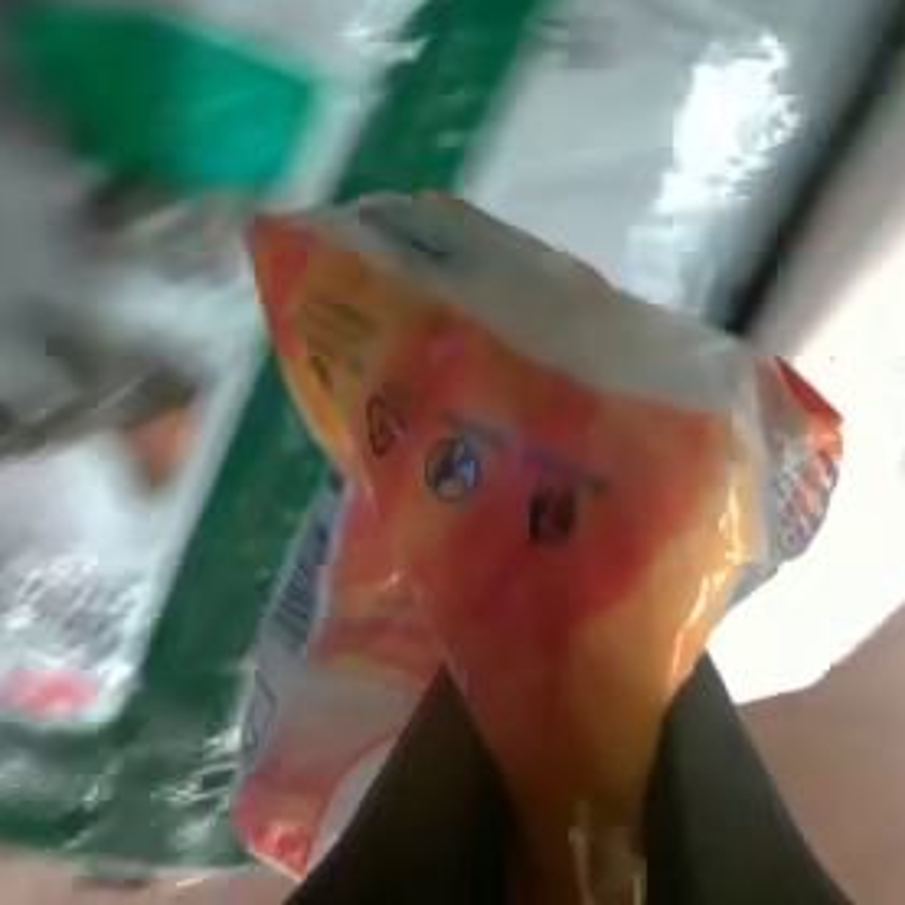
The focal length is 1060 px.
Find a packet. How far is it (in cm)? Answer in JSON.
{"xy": [586, 459], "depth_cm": 7.4}
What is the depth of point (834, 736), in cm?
25.7
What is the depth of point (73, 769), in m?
0.206
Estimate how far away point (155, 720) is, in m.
0.201
